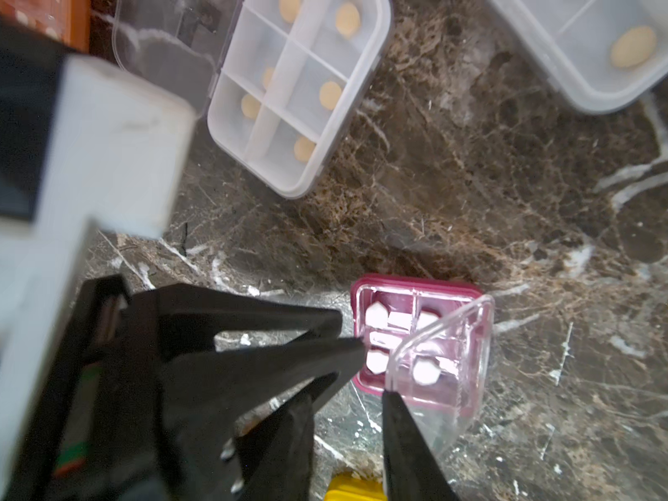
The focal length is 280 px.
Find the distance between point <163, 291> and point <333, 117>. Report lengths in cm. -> 10.0 cm
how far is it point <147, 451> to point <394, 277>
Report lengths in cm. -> 12.0 cm
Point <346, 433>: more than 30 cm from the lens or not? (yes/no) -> no
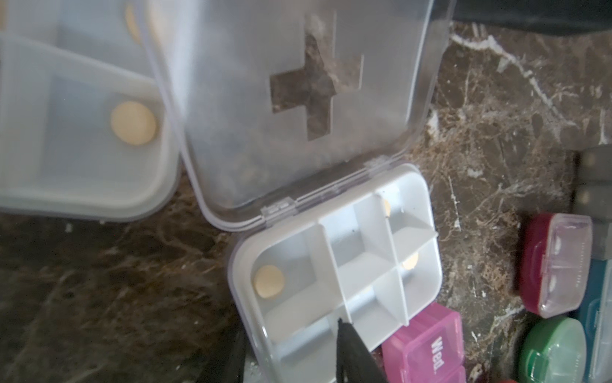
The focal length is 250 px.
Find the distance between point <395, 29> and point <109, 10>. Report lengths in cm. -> 11.6 cm
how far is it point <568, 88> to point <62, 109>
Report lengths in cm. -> 31.8 cm
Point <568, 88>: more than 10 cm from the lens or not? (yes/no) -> yes
